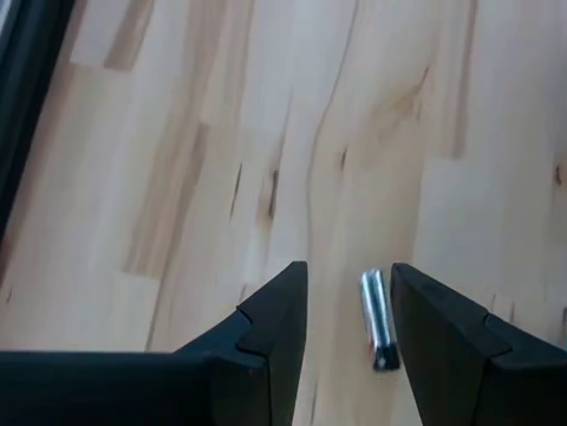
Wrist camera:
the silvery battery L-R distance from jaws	19 mm to the right
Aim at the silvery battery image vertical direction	Down
